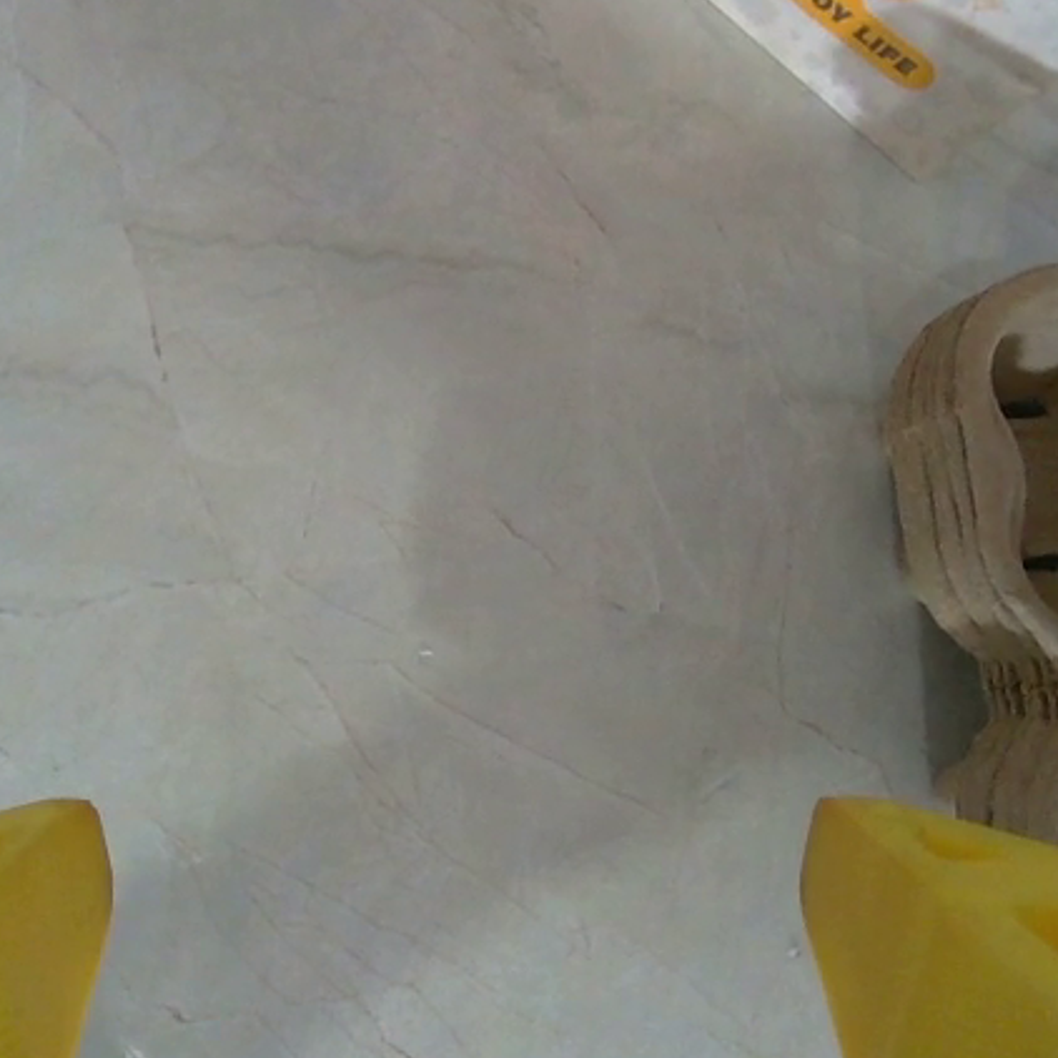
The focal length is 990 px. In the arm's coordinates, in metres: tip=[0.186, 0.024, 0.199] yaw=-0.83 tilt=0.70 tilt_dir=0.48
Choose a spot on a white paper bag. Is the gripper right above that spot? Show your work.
White paper bag: pixel (926, 3)
Where the gripper would land: (308, 755)
Error right in the picture ≈ 0.165 m
Error up in the picture ≈ 0.209 m
Picture right, in the arm's axes = (cos(yaw), sin(yaw)) = (cos(-0.83), sin(-0.83)) = (0.675, -0.738)
Picture up, in the arm's axes = (-sin(yaw), cos(yaw)) = (0.738, 0.675)
Move = error right × picture right + error up × picture up = 0.165 × (0.675, -0.738) + 0.209 × (0.738, 0.675) = (0.266, 0.019) m
New position = tip + move = (0.186, 0.024) + (0.266, 0.019) = (0.452, 0.043) m
Length of the move = √(0.266² + 0.019²) = 0.267 m
Lined up (within 0.02 m)? 0.267 ≥ 0.02, so no
